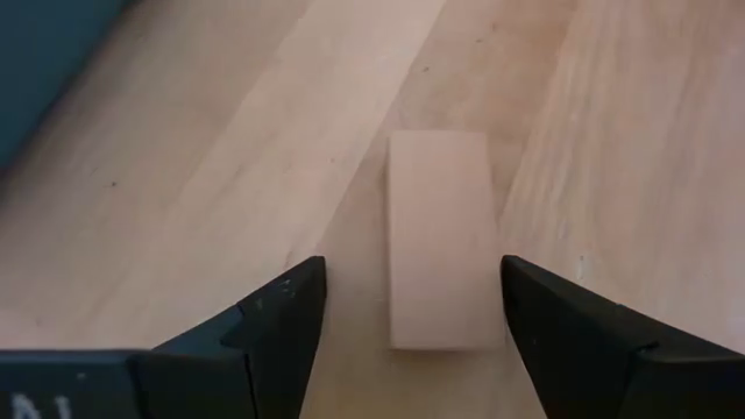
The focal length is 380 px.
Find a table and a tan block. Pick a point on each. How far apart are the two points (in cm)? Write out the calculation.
Table: at (176, 210), depth ≈ 11.2 cm
Tan block: at (439, 238), depth ≈ 9.9 cm
Difference across the image ≈ 7.6 cm
Depth difference = 11.2 − 9.9 = 1.3 cm
Total distance = √(difference across the image² + depth difference²) = √(7.6² + 1.3²) = 7.7 cm
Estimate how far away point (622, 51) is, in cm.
13.6
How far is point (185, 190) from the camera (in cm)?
11.4
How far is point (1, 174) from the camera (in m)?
0.110
